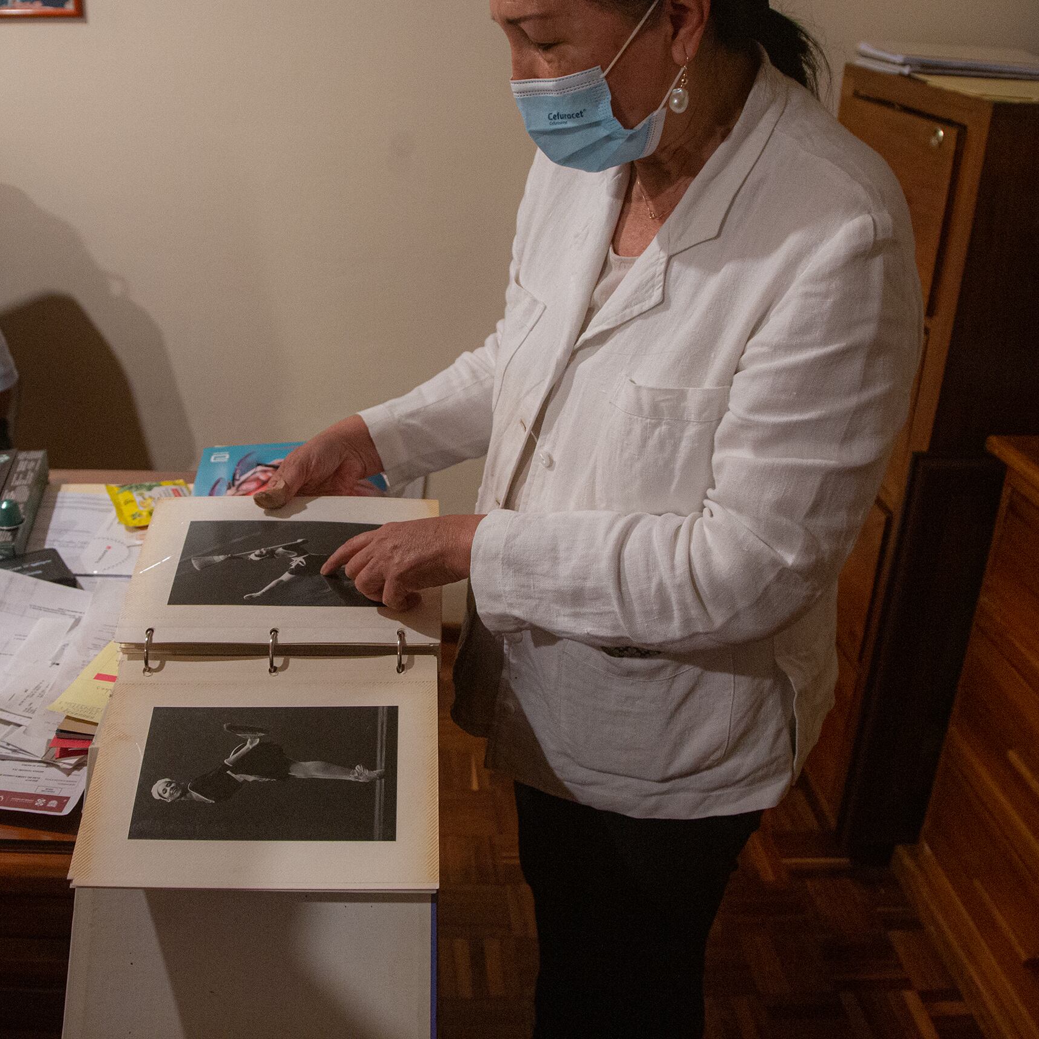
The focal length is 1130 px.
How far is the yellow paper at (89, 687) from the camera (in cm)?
113.7
